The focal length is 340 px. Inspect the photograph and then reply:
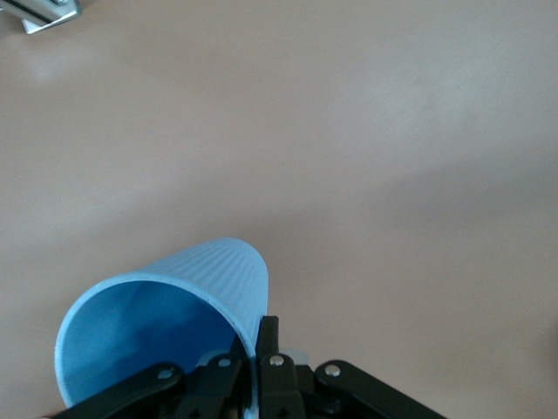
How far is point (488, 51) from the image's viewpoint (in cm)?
41.4

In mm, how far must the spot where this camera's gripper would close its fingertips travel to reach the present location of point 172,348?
68

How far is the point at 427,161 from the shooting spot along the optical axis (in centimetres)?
44.1

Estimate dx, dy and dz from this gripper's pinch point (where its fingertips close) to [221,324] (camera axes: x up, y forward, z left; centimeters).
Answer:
(-1.6, 6.2, 3.0)

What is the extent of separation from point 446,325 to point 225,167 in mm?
382

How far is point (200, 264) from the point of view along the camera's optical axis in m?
0.173

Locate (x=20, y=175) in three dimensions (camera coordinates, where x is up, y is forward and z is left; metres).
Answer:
(0.053, 0.505, 0.395)

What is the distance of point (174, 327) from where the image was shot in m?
0.206

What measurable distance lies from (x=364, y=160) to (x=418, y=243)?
0.135m

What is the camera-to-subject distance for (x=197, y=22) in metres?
0.450

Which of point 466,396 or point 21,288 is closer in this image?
point 466,396

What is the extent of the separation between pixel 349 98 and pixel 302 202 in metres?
0.150

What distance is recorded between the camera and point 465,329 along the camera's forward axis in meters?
0.468

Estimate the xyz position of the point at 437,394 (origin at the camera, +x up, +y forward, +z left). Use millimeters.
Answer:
(-267, 487, -227)

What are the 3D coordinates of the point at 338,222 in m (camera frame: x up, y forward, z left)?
(-0.016, 0.467, -0.079)

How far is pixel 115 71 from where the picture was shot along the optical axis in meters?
0.468

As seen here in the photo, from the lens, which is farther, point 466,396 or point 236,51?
point 466,396

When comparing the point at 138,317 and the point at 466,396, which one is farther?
the point at 466,396

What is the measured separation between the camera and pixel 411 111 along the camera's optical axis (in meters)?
0.434

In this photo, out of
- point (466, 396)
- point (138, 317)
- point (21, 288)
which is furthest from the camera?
point (21, 288)

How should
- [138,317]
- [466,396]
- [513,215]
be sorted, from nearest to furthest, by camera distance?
[138,317] → [513,215] → [466,396]

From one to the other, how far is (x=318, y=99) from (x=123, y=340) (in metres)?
0.371

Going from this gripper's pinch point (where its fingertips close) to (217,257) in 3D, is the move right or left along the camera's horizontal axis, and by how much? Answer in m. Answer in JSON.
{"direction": "left", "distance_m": 0.026}

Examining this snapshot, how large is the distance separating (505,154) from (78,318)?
1.591ft

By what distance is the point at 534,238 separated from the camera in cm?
43.9

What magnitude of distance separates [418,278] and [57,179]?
1.789 ft

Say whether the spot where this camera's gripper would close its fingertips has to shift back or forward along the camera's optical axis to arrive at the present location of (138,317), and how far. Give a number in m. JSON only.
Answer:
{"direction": "forward", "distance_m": 0.020}
